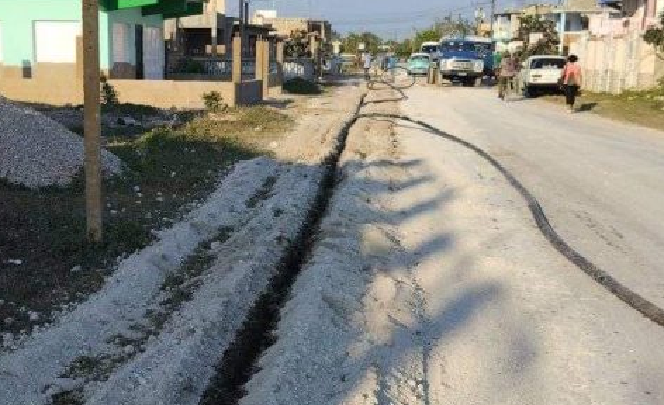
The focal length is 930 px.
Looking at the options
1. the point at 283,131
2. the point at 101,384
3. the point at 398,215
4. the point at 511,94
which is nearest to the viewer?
the point at 101,384

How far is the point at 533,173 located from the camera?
48.2 ft

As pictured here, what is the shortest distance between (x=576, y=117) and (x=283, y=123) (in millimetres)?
10608

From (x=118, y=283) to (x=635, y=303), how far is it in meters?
3.97

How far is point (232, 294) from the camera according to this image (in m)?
6.86

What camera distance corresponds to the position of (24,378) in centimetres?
519

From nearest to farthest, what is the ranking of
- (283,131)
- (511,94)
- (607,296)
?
(607,296), (283,131), (511,94)

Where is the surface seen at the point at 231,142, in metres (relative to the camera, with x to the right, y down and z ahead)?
(-1.85, -1.10, 17.04)

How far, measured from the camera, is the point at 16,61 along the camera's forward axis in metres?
28.6

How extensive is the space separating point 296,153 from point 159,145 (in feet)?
8.05

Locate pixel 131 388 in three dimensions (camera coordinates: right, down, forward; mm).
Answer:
(-1126, 1049, 5142)

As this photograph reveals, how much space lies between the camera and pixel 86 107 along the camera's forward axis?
8271 mm

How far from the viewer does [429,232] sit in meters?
9.95

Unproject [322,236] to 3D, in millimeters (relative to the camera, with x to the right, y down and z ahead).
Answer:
(-94, 339, 9182)

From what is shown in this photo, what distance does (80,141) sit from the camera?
40.9ft

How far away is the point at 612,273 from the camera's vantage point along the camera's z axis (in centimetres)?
835

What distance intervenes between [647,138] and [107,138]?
41.2 ft

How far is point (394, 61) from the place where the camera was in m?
77.6

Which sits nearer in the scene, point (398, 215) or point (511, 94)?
point (398, 215)

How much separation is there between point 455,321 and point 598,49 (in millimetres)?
43410

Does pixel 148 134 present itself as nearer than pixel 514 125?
Yes

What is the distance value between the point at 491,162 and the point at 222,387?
34.9 feet

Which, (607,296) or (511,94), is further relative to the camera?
(511,94)
